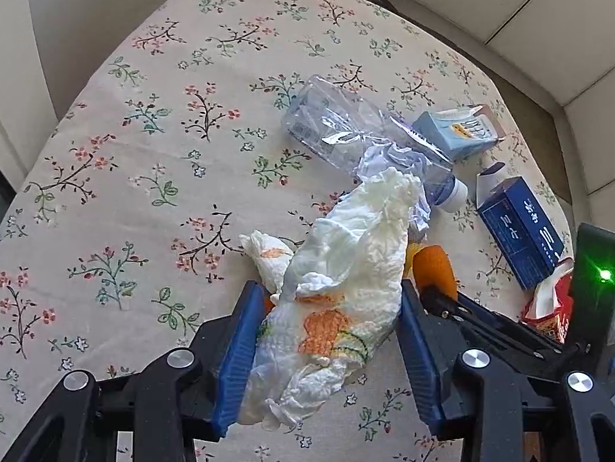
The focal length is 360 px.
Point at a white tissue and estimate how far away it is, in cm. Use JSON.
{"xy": [341, 288], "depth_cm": 9.9}
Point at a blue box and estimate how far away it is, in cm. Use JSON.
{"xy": [513, 217], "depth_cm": 34.1}
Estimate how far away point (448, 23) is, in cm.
95.3
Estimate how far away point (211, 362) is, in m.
0.08
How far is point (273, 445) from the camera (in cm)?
20.2
